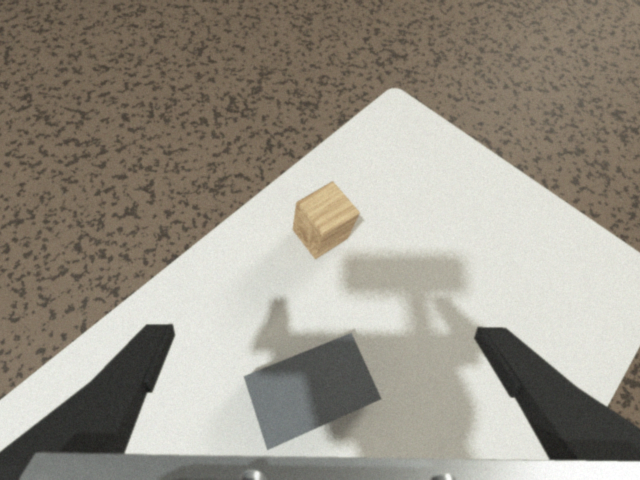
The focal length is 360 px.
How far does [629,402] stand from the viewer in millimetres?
266

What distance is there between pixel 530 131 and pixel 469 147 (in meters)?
0.068

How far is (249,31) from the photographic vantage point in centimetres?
38.0

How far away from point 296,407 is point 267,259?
0.107 meters

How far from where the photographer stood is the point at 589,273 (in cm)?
30.4

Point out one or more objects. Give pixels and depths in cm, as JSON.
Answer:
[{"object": "block", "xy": [310, 390], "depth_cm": 21.6}]

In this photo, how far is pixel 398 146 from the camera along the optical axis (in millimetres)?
336

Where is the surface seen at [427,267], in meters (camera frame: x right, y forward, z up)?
(0.081, 0.288, -0.021)

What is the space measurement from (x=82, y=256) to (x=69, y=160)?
0.093m

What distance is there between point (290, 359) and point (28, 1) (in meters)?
0.465

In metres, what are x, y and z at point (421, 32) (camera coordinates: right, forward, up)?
(0.109, 0.410, 0.227)

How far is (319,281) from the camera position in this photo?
27.1 centimetres

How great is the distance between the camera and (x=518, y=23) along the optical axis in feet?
1.429

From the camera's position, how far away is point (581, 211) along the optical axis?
1.085ft

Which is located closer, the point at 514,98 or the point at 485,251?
the point at 485,251

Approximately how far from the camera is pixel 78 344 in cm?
22.9

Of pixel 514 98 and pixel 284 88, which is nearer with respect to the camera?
pixel 284 88
